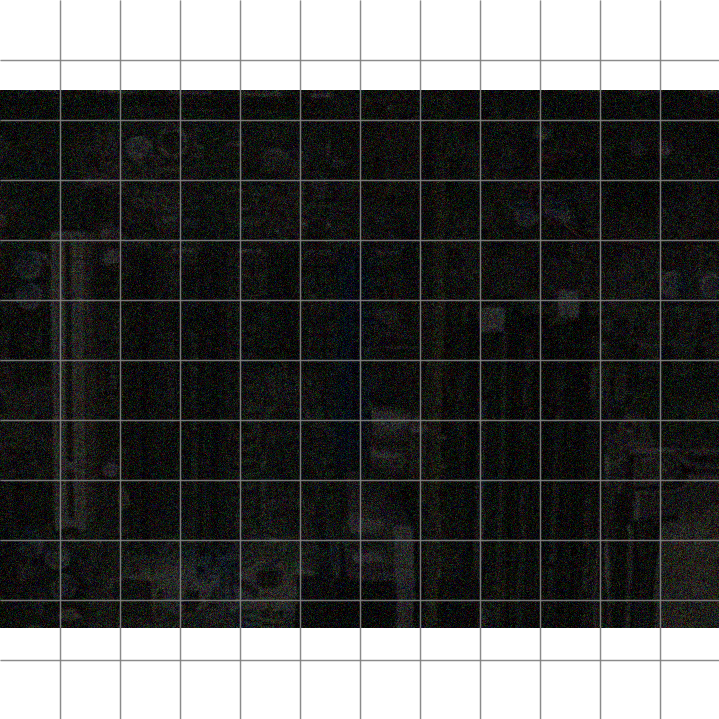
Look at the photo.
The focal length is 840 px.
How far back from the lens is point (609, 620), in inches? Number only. 10.4
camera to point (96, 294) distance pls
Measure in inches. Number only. 9.7
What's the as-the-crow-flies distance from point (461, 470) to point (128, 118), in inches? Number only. 5.7
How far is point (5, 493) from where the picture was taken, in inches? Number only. 9.8
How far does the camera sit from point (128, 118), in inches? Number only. 9.6
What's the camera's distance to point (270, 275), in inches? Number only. 9.6
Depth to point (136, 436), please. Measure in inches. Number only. 9.8
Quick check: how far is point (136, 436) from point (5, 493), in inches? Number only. 1.7
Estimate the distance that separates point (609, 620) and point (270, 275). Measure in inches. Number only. 5.9
